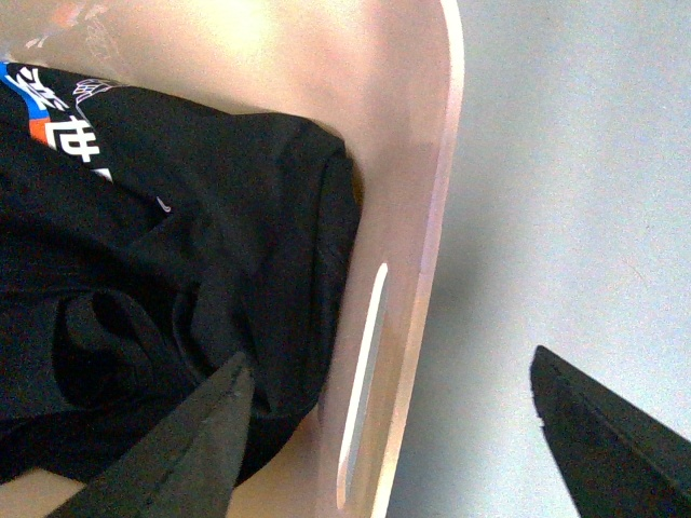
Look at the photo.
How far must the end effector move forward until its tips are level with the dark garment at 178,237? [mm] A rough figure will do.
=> The dark garment at 178,237 is 148 mm ahead.
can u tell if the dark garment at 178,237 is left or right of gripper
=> The answer is left.
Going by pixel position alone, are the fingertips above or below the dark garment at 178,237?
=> The fingertips appear below the dark garment at 178,237 in the picture.
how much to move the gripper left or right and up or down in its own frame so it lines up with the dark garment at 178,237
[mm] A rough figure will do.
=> It's 106 mm to the left and 42 mm down.
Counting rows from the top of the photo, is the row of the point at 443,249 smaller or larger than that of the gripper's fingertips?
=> The row number is smaller for the point at 443,249.
